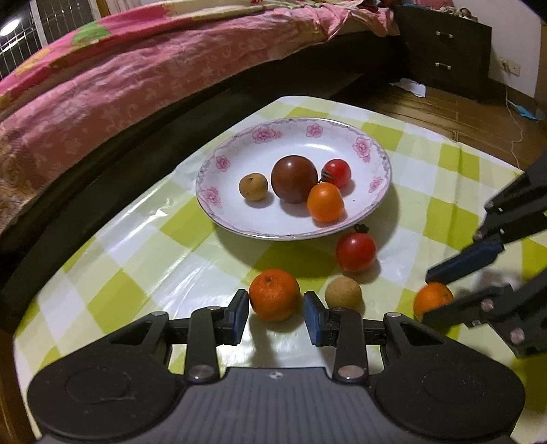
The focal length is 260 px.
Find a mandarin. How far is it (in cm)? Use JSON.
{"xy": [274, 294], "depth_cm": 15.3}
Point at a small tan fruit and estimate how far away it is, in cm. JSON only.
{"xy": [253, 186], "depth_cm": 22.1}
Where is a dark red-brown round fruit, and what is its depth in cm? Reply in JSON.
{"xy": [294, 178], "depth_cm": 20.4}
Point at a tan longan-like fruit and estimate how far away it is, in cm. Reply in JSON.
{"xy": [343, 293], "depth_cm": 15.4}
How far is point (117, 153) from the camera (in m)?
0.254
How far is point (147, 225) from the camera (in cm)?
24.2
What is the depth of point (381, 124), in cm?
30.5
